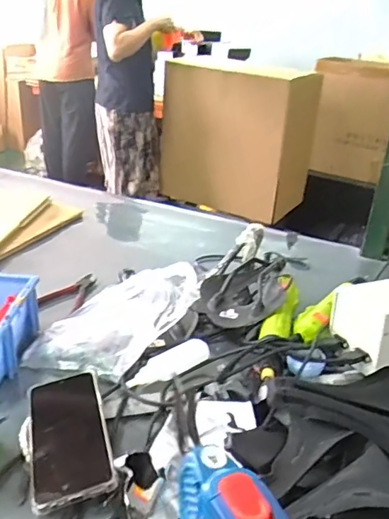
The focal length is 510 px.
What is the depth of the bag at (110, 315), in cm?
63.3
